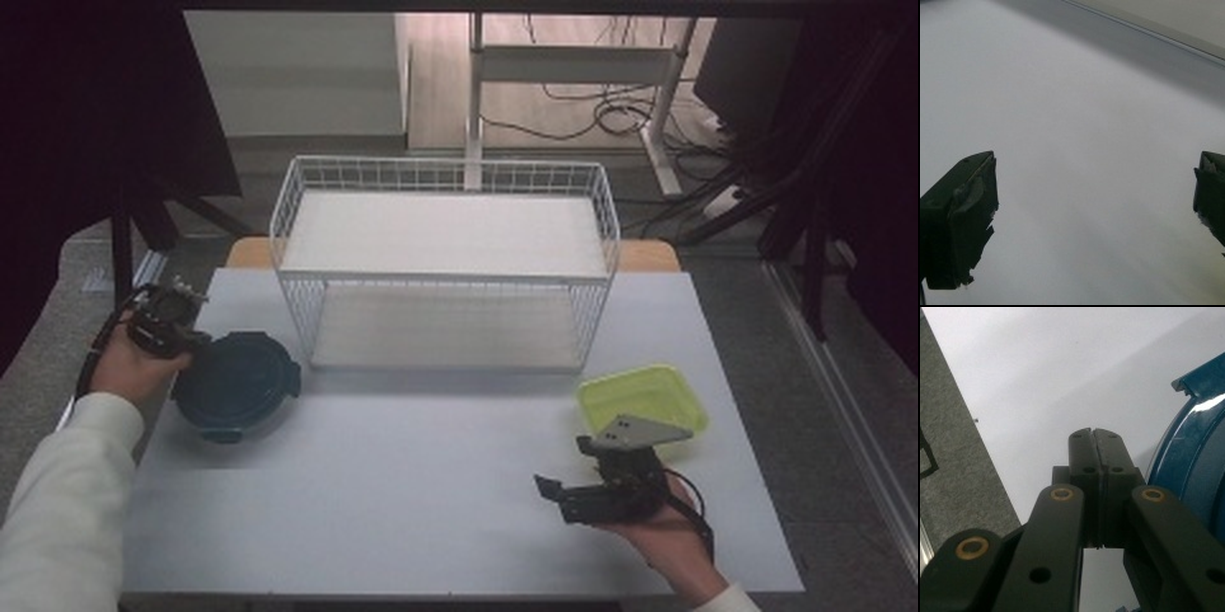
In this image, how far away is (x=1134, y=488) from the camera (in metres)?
0.081

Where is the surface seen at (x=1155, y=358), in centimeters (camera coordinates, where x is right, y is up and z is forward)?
(5.0, 6.1, 16.7)

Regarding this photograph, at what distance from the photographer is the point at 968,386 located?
0.187 meters

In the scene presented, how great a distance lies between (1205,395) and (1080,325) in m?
0.115

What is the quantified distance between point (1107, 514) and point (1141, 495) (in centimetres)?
1.4

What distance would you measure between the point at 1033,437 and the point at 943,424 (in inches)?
38.49

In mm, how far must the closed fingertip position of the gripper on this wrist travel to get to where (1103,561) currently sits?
80

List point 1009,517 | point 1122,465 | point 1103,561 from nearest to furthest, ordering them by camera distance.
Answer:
point 1122,465 < point 1103,561 < point 1009,517

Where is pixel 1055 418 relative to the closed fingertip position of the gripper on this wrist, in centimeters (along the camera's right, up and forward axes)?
(-1.6, 2.1, 6.4)

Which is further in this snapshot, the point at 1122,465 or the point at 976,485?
the point at 976,485

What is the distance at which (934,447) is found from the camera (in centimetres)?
102.3

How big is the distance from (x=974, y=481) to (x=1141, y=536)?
97.7 centimetres

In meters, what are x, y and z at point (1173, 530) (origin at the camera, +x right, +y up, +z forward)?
(0.023, -0.016, 0.063)

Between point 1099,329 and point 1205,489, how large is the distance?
127 mm

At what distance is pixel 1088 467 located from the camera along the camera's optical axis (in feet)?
0.286

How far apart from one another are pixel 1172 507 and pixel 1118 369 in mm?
119

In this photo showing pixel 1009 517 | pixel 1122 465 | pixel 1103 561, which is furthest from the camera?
pixel 1009 517

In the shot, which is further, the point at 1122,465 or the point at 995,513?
the point at 995,513

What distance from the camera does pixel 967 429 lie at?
1007mm

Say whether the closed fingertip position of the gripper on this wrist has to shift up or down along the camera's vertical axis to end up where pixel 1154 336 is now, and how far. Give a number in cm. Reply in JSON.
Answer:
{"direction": "up", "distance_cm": 7.1}

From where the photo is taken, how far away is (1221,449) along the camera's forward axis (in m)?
0.094

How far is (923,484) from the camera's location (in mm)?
1013

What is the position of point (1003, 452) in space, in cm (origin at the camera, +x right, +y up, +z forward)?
(-4.4, 0.4, 17.5)

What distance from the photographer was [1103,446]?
0.101m

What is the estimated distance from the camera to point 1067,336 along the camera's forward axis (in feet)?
0.587

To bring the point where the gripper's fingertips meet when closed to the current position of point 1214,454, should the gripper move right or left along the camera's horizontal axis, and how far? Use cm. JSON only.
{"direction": "right", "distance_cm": 4.3}

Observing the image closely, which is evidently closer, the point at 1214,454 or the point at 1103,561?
the point at 1214,454
